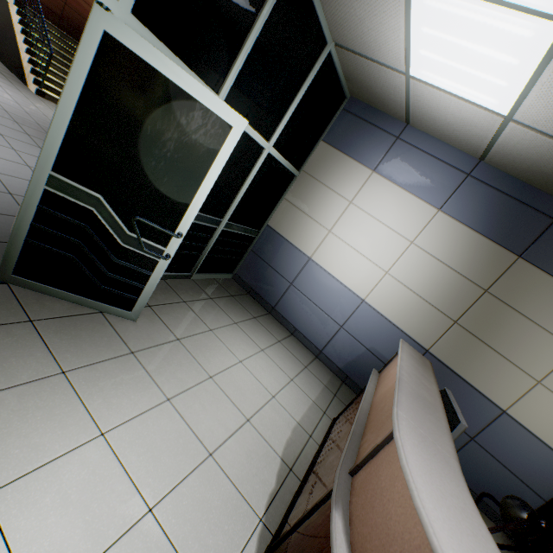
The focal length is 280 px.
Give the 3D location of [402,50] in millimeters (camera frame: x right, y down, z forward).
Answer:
(1121, -2014, 2465)

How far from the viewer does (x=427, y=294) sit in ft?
11.7

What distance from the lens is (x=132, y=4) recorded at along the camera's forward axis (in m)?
1.63

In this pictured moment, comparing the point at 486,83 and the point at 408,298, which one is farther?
the point at 408,298

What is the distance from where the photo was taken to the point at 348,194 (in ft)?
13.0

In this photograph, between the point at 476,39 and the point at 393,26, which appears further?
the point at 393,26

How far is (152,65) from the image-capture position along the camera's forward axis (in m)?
1.73

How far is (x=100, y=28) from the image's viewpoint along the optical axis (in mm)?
1589

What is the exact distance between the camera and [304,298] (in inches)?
168

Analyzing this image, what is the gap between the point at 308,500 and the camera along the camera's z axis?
68.4 inches

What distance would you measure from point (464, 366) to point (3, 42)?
14311 mm

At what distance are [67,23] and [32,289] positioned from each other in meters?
14.3

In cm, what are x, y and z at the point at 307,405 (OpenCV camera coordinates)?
(34, 142, 303)

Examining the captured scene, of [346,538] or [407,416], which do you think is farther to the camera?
[407,416]

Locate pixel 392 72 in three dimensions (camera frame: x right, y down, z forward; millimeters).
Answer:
(1189, -2090, 2828)

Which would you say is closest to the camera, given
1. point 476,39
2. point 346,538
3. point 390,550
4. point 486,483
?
point 390,550

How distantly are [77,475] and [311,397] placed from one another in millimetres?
2322

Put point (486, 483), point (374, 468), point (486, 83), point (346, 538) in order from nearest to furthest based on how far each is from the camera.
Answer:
1. point (346, 538)
2. point (374, 468)
3. point (486, 83)
4. point (486, 483)

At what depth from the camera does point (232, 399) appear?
2.47 metres

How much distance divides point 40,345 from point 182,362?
3.36 feet

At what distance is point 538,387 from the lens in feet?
10.2

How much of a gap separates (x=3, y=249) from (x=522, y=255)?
5.19 m

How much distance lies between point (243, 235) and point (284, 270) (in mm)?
853
